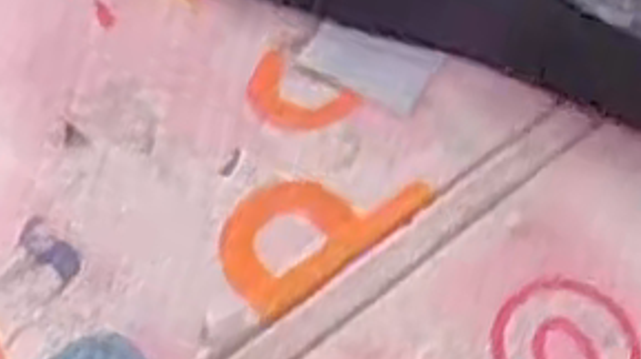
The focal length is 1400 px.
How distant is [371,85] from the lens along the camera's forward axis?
0.791m

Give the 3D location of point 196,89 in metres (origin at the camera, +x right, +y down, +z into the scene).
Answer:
(-0.072, -0.052, 0.816)

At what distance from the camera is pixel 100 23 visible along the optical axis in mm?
830

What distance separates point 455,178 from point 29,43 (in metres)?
0.260

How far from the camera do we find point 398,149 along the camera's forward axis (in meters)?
0.782

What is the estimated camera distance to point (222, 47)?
0.820 metres

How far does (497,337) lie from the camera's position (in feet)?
2.412

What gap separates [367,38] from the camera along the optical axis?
80.5 centimetres

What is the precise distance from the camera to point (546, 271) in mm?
751

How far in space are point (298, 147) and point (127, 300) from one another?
12.7 centimetres

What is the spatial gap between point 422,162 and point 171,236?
145 millimetres

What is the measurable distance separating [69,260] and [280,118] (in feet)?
0.454

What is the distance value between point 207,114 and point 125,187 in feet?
0.250

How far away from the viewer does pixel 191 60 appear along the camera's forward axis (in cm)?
82.1

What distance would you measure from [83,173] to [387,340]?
0.189m

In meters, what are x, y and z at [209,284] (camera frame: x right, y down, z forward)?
(-0.058, 0.056, 0.742)

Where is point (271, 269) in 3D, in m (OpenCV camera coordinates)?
(-0.026, 0.048, 0.755)

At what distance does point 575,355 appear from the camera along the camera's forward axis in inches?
28.72
